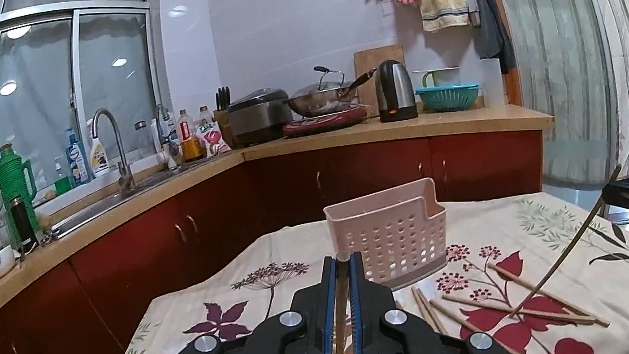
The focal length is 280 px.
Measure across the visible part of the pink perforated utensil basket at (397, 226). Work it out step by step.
Real size ≈ 15.8 cm
Edge pixels: (379, 192), (406, 285)
Size in pixels = sqrt((406 - 379)^2 + (285 - 192)^2) = 97 px
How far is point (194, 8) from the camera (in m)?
1.331
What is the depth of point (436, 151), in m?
0.807
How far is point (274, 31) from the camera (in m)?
1.387
